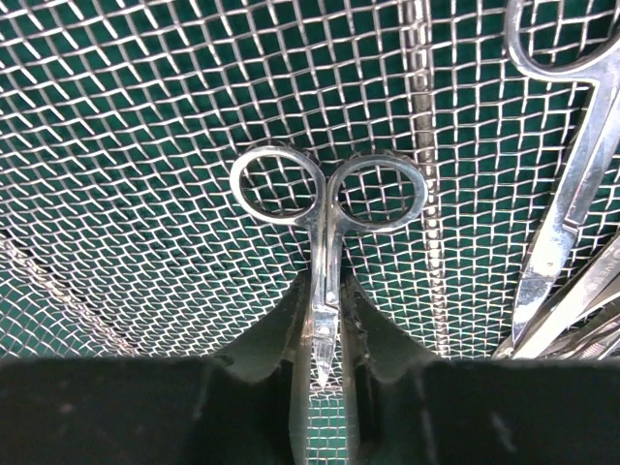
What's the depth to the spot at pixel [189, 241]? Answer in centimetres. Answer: 14.2 cm
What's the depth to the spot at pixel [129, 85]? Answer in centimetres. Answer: 10.0 cm
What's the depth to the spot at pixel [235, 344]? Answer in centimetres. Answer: 8.8 cm
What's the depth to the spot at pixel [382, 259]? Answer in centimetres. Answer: 13.7 cm
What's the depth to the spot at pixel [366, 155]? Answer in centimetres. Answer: 10.7 cm
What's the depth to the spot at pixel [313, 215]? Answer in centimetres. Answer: 12.0 cm
